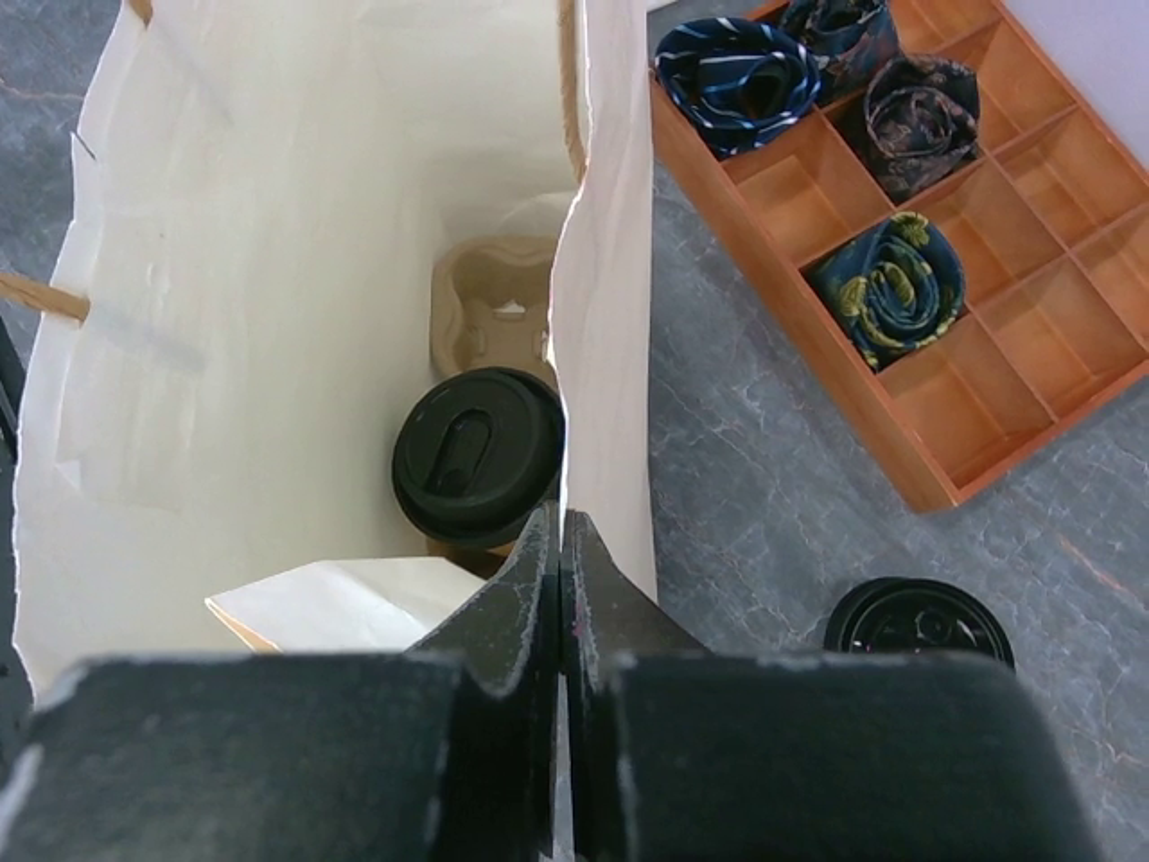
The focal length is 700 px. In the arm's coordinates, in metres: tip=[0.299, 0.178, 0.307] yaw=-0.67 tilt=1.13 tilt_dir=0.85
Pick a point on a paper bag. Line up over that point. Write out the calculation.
Paper bag: pixel (280, 160)
Spot straight below the gripper: (524, 590)
Error right in the image: about -0.098 m
Error up in the image: about 0.149 m
Image right, in the arm's axes = (cos(yaw), sin(yaw)) = (cos(-0.67), sin(-0.67)) = (0.784, -0.621)
Image up, in the arm's axes = (-sin(yaw), cos(yaw)) = (0.621, 0.784)
Move = error right * image right + error up * image up = -0.098 * (0.784, -0.621) + 0.149 * (0.621, 0.784) = (0.016, 0.178) m
Target = tip + move = (0.299, 0.178) + (0.016, 0.178) = (0.315, 0.356) m
Length of the move = sqrt(0.016^2 + 0.178^2) = 0.179 m
Lined up before moving (within 0.02 m)? 0.179 >= 0.02, so no
